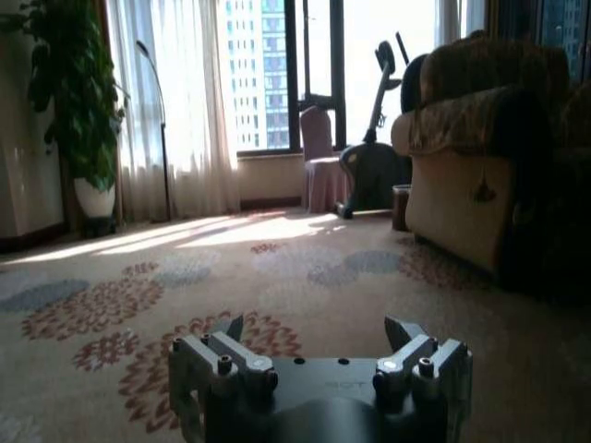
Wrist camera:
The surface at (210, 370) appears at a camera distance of 13.1 cm.
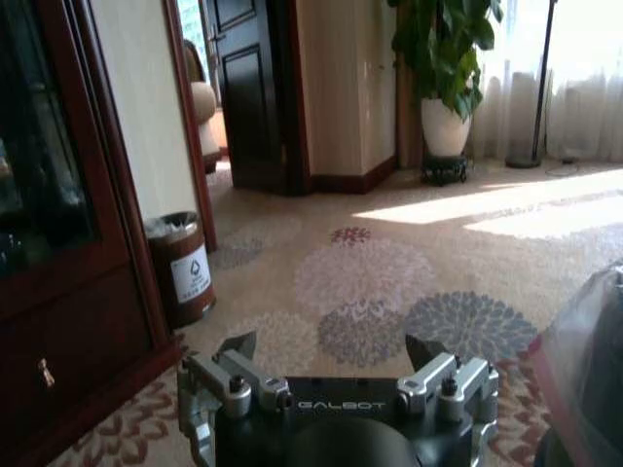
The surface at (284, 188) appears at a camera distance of 228.3 cm.
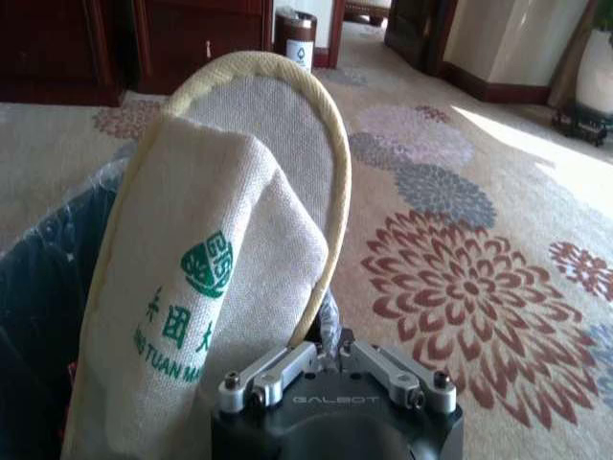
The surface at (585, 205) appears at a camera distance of 122.1 cm.
